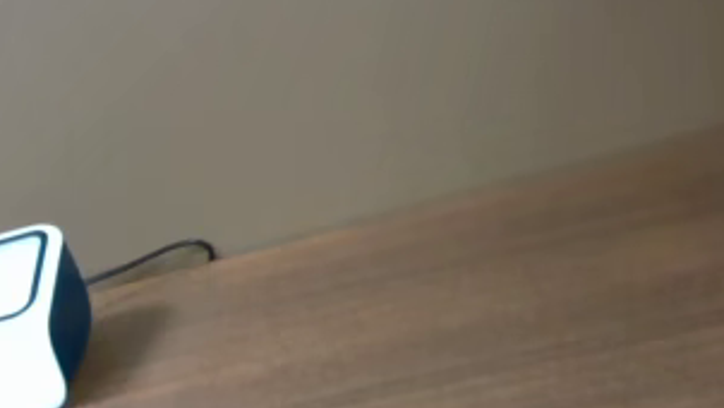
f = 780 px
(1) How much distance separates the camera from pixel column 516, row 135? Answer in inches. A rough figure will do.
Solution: 24 in
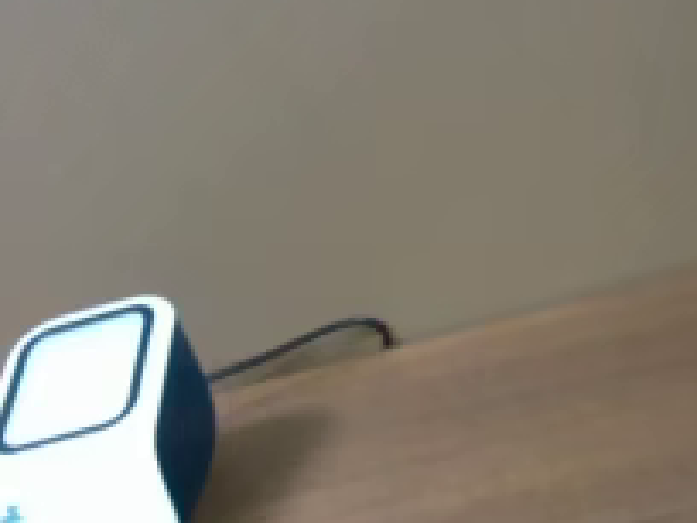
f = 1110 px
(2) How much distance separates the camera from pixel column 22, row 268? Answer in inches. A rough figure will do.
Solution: 26 in
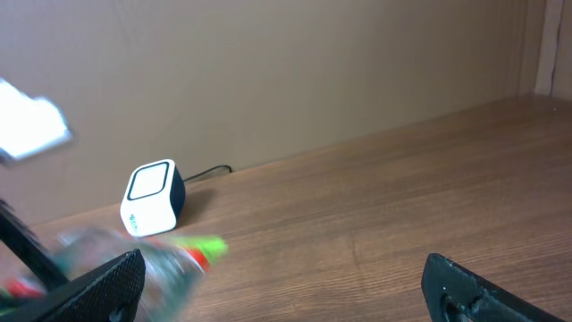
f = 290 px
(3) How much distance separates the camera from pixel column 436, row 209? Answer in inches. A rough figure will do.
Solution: 14 in
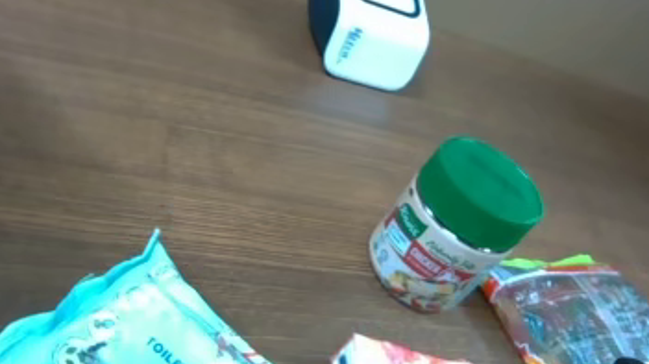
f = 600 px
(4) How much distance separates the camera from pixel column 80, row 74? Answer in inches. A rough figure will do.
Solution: 15 in
